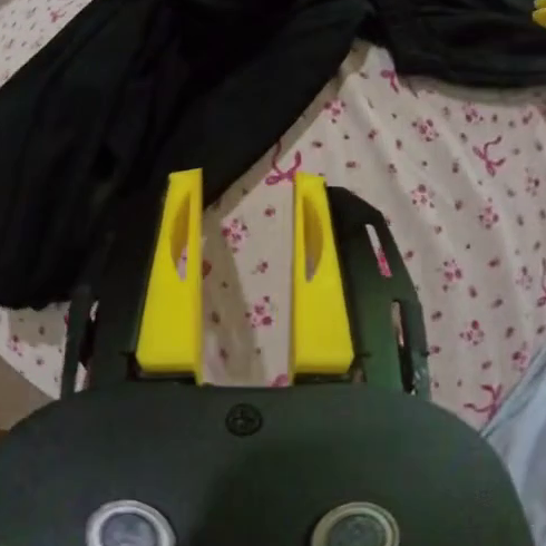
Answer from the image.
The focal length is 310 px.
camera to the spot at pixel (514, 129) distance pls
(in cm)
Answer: 20.8 cm
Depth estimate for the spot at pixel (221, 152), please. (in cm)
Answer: 20.6 cm
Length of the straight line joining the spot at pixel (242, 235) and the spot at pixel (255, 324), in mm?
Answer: 62 mm
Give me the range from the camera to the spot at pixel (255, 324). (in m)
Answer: 0.219 m
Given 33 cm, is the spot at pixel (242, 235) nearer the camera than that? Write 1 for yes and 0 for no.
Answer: 1
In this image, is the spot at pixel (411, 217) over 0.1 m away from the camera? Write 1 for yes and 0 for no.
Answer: 1
